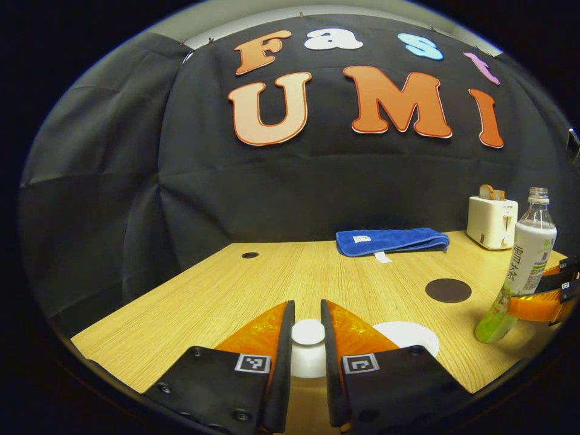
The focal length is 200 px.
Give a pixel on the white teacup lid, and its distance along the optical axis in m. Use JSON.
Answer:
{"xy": [309, 331], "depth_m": 0.098}

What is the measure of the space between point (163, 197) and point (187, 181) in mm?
127

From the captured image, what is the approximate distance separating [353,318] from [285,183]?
23.92 inches

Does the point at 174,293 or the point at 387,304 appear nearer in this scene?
the point at 387,304

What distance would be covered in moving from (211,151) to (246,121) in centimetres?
18.6

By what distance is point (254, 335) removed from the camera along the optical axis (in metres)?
0.09

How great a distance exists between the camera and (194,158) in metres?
0.66

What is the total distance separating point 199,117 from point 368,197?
0.74 m

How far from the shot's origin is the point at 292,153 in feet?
2.08

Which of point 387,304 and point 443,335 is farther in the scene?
point 387,304

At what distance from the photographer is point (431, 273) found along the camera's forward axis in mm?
356

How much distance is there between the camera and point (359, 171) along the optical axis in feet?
1.96

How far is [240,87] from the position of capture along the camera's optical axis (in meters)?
0.58

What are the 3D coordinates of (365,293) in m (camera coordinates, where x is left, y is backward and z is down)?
(-0.152, -0.345, 0.176)

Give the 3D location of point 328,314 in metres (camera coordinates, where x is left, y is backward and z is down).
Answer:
(-0.025, -0.113, 0.074)

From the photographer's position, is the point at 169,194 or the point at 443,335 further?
the point at 169,194

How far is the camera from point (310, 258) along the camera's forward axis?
577 mm

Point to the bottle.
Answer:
[525,260]

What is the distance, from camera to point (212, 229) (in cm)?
74.7
